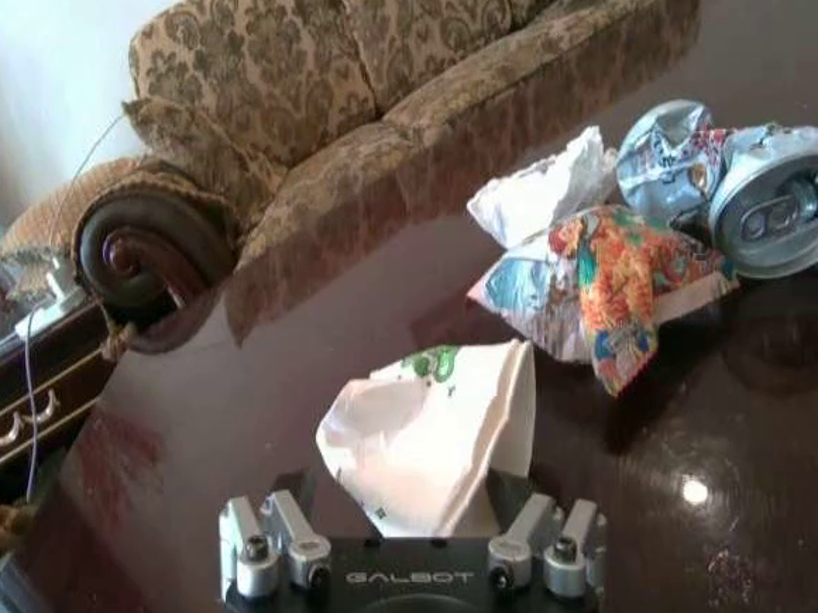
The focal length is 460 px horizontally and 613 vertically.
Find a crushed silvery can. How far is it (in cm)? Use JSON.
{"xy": [669, 158], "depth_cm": 27.0}
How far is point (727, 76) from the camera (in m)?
0.410
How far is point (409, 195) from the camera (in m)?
0.595
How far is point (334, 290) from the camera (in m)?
0.484
